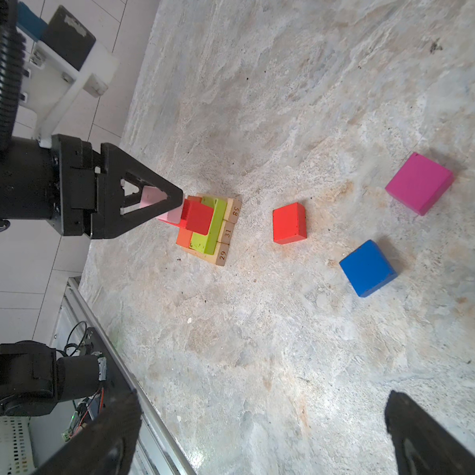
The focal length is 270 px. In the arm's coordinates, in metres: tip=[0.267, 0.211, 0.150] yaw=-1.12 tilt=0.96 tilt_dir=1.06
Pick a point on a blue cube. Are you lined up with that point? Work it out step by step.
Blue cube: pixel (365, 266)
Going straight down, the gripper lands at: (374, 370)
Error right in the image ≈ 0.006 m, after correcting for the viewing angle (in raw pixels, the point is left of the landing spot)
Error up in the image ≈ 0.069 m
Image right, in the arm's axes = (cos(yaw), sin(yaw)) = (cos(-1.12), sin(-1.12)) = (0.436, -0.900)
Image up, in the arm's axes = (-sin(yaw), cos(yaw)) = (0.900, 0.436)
Move = error right × image right + error up × image up = 0.006 × (0.436, -0.900) + 0.069 × (0.900, 0.436) = (0.065, 0.025) m
Target = tip + move = (0.267, 0.211) + (0.065, 0.025) = (0.332, 0.236) m
Distance to move = √(0.065² + 0.025²) = 0.070 m
Lined up (within 0.02 m)? 0.070 ≥ 0.02, so no
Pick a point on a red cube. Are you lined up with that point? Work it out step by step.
Red cube: pixel (289, 216)
Going straight down, the gripper lands at: (374, 370)
Error right in the image ≈ -0.058 m
Error up in the image ≈ 0.123 m
Image right, in the arm's axes = (cos(yaw), sin(yaw)) = (cos(-1.12), sin(-1.12)) = (0.436, -0.900)
Image up, in the arm's axes = (-sin(yaw), cos(yaw)) = (0.900, 0.436)
Move = error right × image right + error up × image up = -0.058 × (0.436, -0.900) + 0.123 × (0.900, 0.436) = (0.085, 0.106) m
Target = tip + move = (0.267, 0.211) + (0.085, 0.106) = (0.352, 0.317) m
Distance to move = √(0.085² + 0.106²) = 0.136 m
Lined up (within 0.02 m)? 0.136 ≥ 0.02, so no
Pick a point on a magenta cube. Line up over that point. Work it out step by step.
Magenta cube: pixel (421, 182)
Going straight down, the gripper lands at: (374, 370)
Error right in the image ≈ 0.049 m
Error up in the image ≈ 0.118 m
Image right, in the arm's axes = (cos(yaw), sin(yaw)) = (cos(-1.12), sin(-1.12)) = (0.436, -0.900)
Image up, in the arm's axes = (-sin(yaw), cos(yaw)) = (0.900, 0.436)
Move = error right × image right + error up × image up = 0.049 × (0.436, -0.900) + 0.118 × (0.900, 0.436) = (0.128, 0.007) m
Target = tip + move = (0.267, 0.211) + (0.128, 0.007) = (0.395, 0.218) m
Distance to move = √(0.128² + 0.007²) = 0.128 m
Lined up to begin with (within 0.02 m)? 0.128 ≥ 0.02, so no
